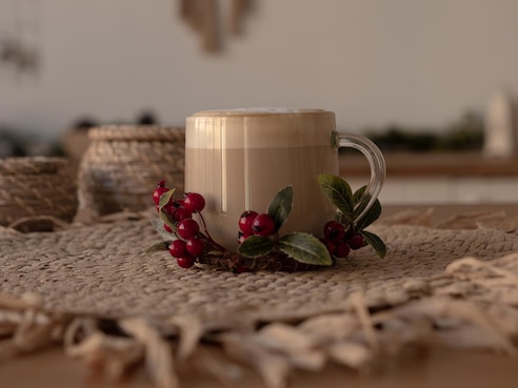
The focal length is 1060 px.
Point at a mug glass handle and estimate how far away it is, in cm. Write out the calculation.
Location: (371, 159)
Edge pixels: (351, 134), (378, 195)
Size in the image = √((378 − 351)² + (195 − 134)²) = 67 px
Actual size ≈ 4.0 cm
Depth = focal length × actual size ÷ size in the image = 1060 × 4.0 ÷ 67 = 63.3 cm
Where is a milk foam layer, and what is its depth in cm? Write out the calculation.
Location: (259, 128)
Edge pixels: (186, 130), (335, 126)
Size in the image = √((335 − 186)² + (130 − 126)²) = 149 px
Actual size ≈ 8.5 cm
Depth = focal length × actual size ÷ size in the image = 1060 × 8.5 ÷ 149 = 60.5 cm
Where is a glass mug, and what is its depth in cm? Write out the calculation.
Location: (269, 165)
Edge pixels: (184, 171), (384, 161)
Size in the image = √((384 − 184)² + (171 − 161)²) = 200 px
Actual size ≈ 11.5 cm
Depth = focal length × actual size ÷ size in the image = 1060 × 11.5 ÷ 200 = 61.0 cm
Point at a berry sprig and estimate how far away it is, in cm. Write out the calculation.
Location: (266, 231)
Edge pixels: (167, 231), (376, 236)
Size in the image = √((376 − 167)² + (236 − 231)²) = 209 px
Actual size ≈ 11.8 cm
Depth = focal length × actual size ÷ size in the image = 1060 × 11.8 ÷ 209 = 59.8 cm
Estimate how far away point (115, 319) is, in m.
0.48
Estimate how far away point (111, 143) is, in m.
0.82
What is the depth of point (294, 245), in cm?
57.3
